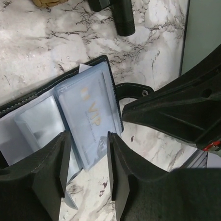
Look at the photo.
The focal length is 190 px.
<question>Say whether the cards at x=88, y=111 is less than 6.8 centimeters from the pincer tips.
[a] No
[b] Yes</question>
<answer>[b] Yes</answer>
